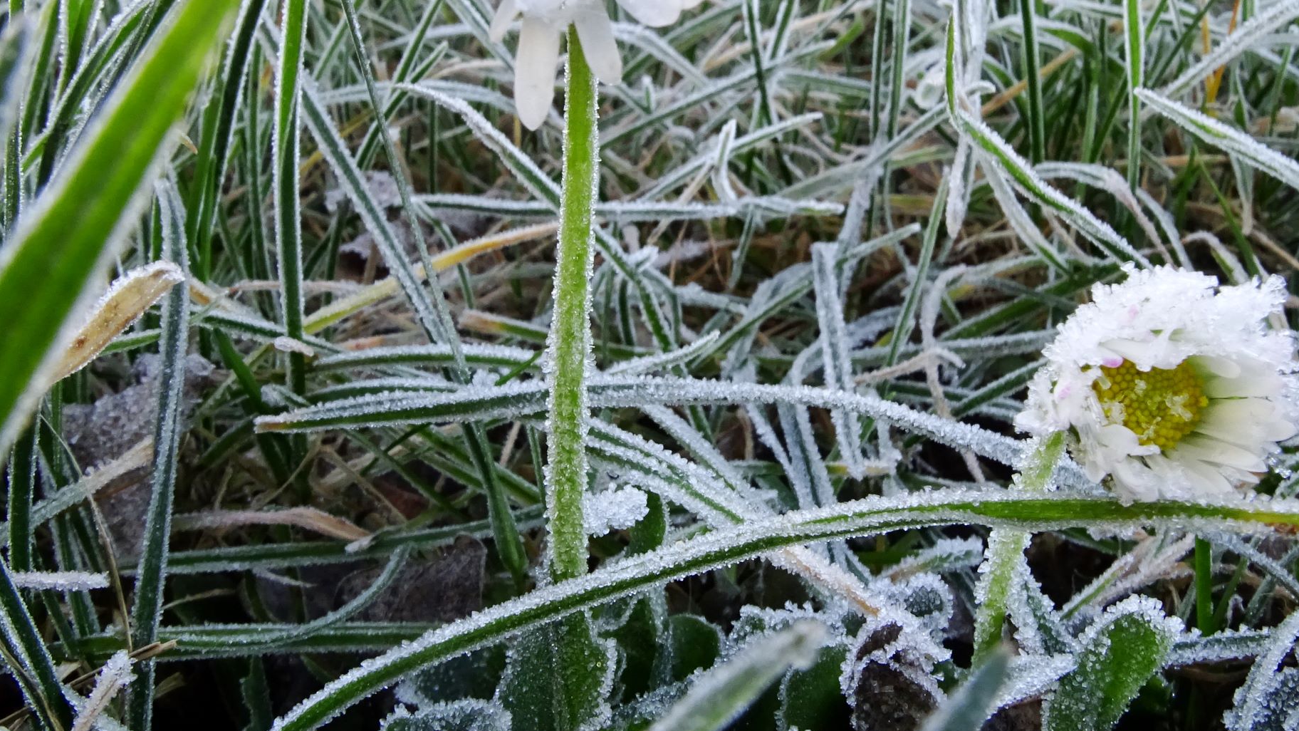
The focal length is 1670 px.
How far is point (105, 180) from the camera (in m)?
0.059
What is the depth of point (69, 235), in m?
0.059
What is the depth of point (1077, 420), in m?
0.087
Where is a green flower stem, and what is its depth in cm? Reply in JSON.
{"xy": [570, 320], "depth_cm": 8.6}
